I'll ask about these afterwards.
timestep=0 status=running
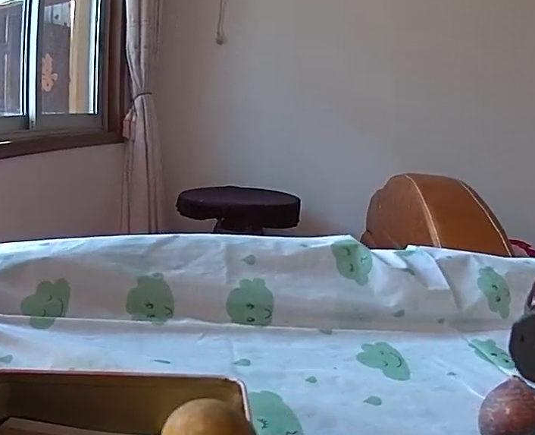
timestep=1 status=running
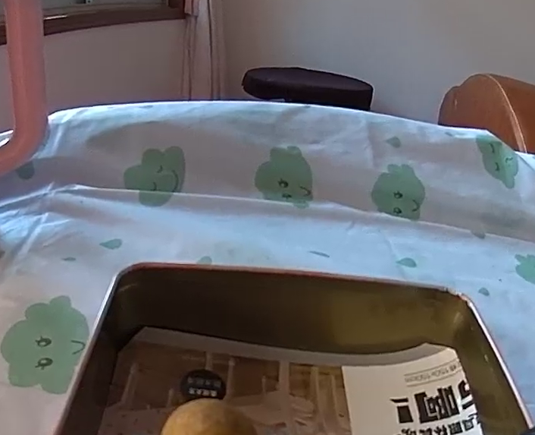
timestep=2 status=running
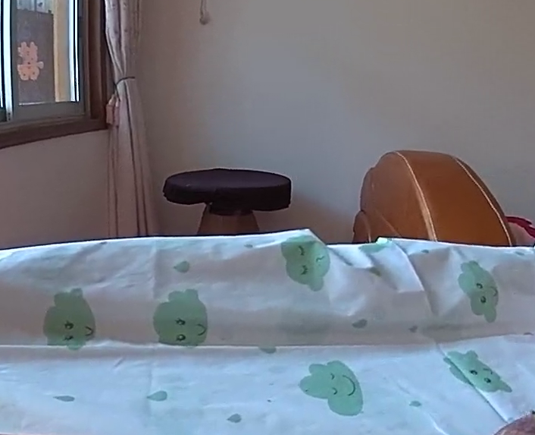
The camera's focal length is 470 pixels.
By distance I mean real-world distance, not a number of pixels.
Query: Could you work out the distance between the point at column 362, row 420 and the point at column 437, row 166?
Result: Roughly 1.32m.
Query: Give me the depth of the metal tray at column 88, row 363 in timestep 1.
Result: Roughly 0.13m from the viewpoint.
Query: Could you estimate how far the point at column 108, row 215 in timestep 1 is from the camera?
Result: Roughly 0.30m from the viewpoint.
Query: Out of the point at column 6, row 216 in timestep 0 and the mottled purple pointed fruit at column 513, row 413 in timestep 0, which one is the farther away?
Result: The point at column 6, row 216 in timestep 0, it's more distant.
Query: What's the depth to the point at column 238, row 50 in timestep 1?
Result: Roughly 2.45m from the viewpoint.
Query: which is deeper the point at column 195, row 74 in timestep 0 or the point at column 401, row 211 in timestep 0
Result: My answer is the point at column 195, row 74 in timestep 0.
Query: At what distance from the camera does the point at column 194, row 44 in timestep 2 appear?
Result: Estimated at 2.42m.
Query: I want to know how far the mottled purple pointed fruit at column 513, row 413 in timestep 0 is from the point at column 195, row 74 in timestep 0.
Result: ~2.55m
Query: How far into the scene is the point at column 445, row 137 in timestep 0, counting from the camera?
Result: I'd say 2.45m.
